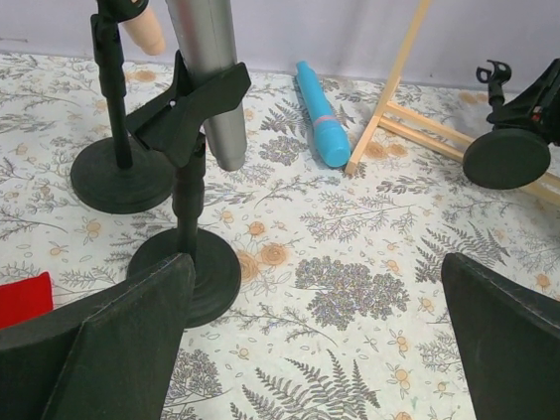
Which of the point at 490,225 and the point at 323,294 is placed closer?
the point at 323,294

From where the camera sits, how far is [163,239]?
44.5 centimetres

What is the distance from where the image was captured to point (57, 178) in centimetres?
49.8

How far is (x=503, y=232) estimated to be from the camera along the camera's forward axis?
563mm

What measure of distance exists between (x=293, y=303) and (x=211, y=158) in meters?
0.221

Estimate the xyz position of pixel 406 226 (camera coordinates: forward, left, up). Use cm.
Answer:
(54.0, -16.5, -2.2)

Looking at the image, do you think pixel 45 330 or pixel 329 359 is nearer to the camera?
pixel 45 330

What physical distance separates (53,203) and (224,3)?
336mm

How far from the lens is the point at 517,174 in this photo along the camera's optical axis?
55.5 cm

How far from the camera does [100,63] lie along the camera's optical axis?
1.294 ft

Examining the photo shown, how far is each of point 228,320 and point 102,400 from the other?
1.113 ft

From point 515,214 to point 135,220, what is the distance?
0.512 meters

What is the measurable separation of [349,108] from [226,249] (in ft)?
1.139

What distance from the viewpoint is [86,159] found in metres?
0.499

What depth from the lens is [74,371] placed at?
81 mm

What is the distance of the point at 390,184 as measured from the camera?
1.923ft

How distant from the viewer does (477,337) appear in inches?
4.40

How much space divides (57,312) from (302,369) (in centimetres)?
33.8

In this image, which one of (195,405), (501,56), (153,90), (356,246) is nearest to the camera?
(195,405)

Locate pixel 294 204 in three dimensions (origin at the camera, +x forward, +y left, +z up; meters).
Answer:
(0.532, -0.019, 0.008)

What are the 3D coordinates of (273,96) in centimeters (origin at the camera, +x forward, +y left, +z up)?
(66.6, 0.9, 17.6)

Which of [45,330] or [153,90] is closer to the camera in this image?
[45,330]

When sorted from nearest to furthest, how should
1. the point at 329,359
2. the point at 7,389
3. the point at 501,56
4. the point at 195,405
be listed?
the point at 7,389 < the point at 195,405 < the point at 329,359 < the point at 501,56
